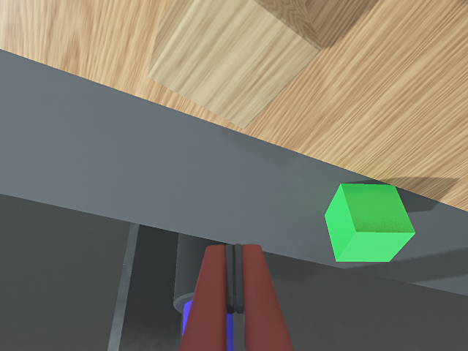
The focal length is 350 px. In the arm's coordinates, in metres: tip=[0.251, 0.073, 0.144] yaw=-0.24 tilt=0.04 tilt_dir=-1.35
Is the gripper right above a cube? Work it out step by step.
Cube: pixel (367, 223)
Going straight down, the gripper lands at: (226, 64)
Offset right in the picture ≈ 0.108 m
Offset up in the picture ≈ -0.120 m
Picture right, in the arm's axes = (cos(yaw), sin(yaw)) = (cos(-0.24), sin(-0.24)) = (0.971, -0.238)
Picture up, in the arm's axes = (-sin(yaw), cos(yaw)) = (0.238, 0.971)
Move = offset right × picture right + offset up × picture up = 0.108 × (0.971, -0.238) + (-0.120) × (0.238, 0.971) = (0.076, -0.142) m
Goal = tip + move = (0.251, 0.073) + (0.076, -0.142) = (0.327, -0.069) m
Length of the move = √(0.076² + (-0.142)²) = 0.161 m
Lined up (within 0.02 m)? 0.161 ≥ 0.02, so no
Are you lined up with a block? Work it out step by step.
Block: pixel (232, 53)
Going straight down, the gripper lands at: (226, 64)
Offset right in the picture ≈ 0.003 m
Offset up in the picture ≈ 0.039 m
Picture right, in the arm's axes = (cos(yaw), sin(yaw)) = (cos(-0.24), sin(-0.24)) = (0.971, -0.238)
Picture up, in the arm's axes = (-sin(yaw), cos(yaw)) = (0.238, 0.971)
Move = offset right × picture right + offset up × picture up = 0.003 × (0.971, -0.238) + 0.039 × (0.238, 0.971) = (0.012, 0.037) m
Goal = tip + move = (0.251, 0.073) + (0.012, 0.037) = (0.263, 0.110) m
Length of the move = √(0.012² + 0.037²) = 0.039 m
Lined up (within 0.02 m)? 0.039 ≥ 0.02, so no
